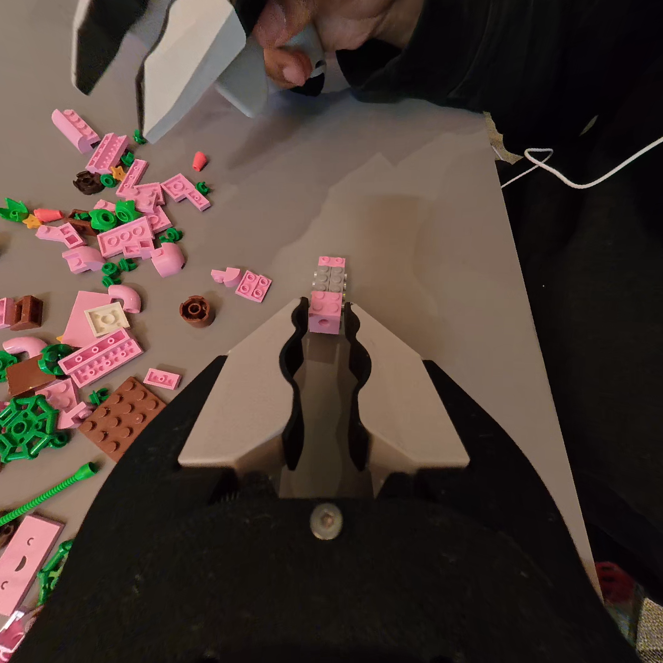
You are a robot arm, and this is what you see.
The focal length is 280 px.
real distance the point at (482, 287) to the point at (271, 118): 20.7 centimetres
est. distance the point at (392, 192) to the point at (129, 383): 20.9 centimetres
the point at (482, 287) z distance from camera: 18.9 centimetres
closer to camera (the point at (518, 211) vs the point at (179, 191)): The point at (179, 191)
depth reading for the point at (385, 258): 18.9 centimetres
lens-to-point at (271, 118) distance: 22.2 centimetres
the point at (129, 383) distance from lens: 14.2 centimetres
